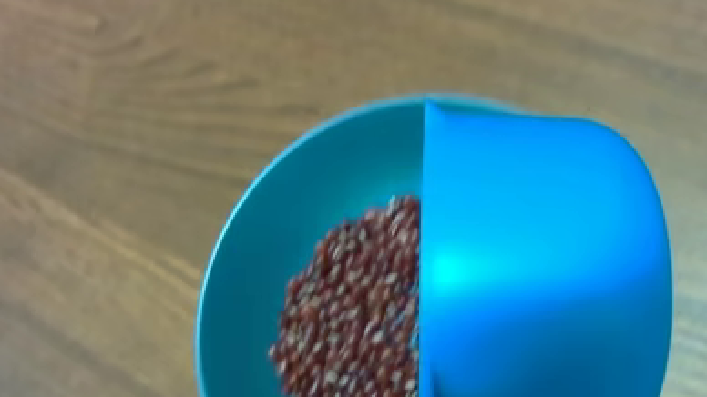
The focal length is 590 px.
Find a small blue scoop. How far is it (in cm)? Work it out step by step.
Pixel: (543, 228)
Opposite edges: (422, 287), (669, 290)
Size in the image = sqrt((669 - 422)^2 + (290 - 287)^2) = 247 px
Actual size: about 4.4 cm
Depth = focal length * actual size / size in the image = 590 * 4.4 / 247 = 10.5 cm
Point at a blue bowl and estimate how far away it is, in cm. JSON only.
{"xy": [348, 164], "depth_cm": 24.6}
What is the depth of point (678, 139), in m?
0.298
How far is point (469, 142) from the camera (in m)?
0.111
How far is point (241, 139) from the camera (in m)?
0.357
